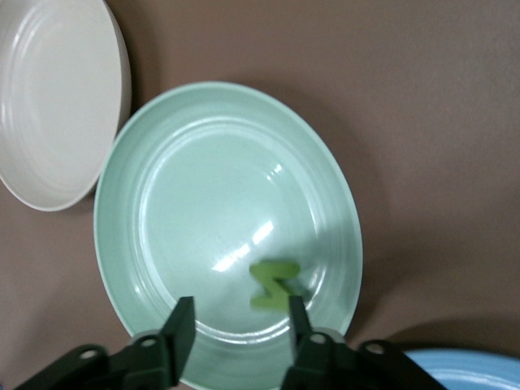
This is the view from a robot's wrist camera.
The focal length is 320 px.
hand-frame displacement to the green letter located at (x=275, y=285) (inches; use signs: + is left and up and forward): (-0.8, 0.0, 1.2)
